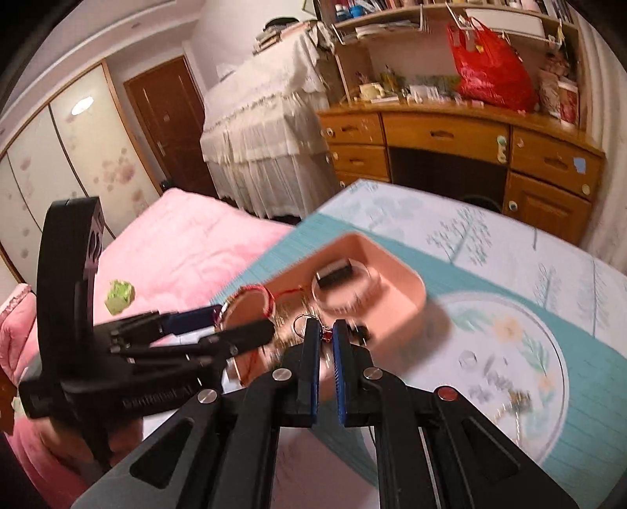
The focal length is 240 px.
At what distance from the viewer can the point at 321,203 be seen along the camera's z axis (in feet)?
4.314

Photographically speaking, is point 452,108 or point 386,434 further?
point 452,108

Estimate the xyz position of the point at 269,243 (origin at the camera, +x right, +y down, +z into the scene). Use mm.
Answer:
(-140, -63, 601)

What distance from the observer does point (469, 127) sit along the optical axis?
578mm

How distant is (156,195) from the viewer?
2065mm

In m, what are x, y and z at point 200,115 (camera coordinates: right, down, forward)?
(-1.585, -1.959, 2.323)

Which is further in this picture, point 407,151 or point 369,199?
point 407,151

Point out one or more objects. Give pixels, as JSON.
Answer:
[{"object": "thin wire ring", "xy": [300, 323]}]

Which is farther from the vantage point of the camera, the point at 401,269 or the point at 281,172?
the point at 281,172

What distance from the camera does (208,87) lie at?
2.031 m

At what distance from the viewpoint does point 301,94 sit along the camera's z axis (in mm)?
1005

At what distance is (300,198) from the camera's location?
4.487 feet

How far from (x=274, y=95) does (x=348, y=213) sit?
1119mm

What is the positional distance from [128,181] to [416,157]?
8.518 feet

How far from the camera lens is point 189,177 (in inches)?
103.02

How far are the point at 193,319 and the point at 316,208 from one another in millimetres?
1200

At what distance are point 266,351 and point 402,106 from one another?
886mm

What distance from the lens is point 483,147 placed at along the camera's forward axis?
586 mm
